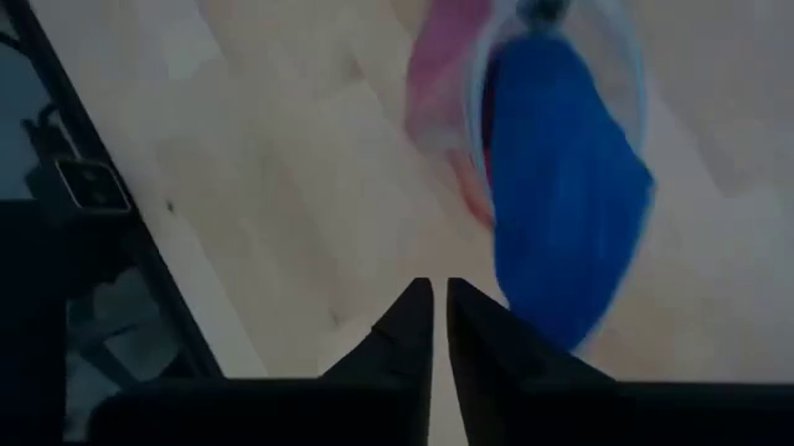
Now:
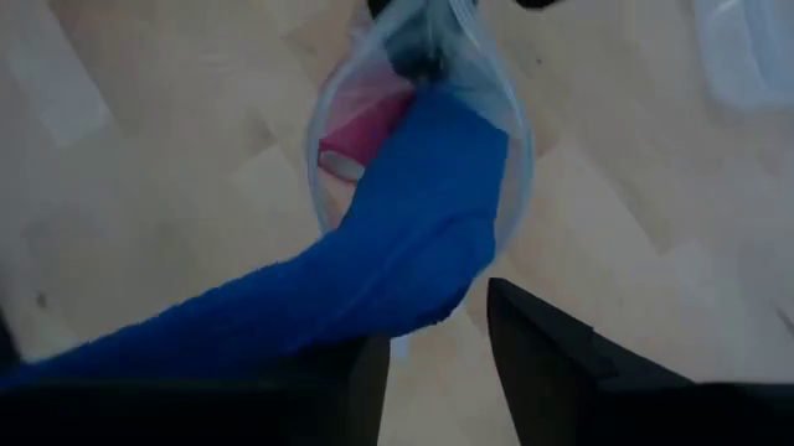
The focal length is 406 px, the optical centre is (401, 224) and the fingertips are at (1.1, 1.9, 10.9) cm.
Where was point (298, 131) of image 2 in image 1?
[393, 69]
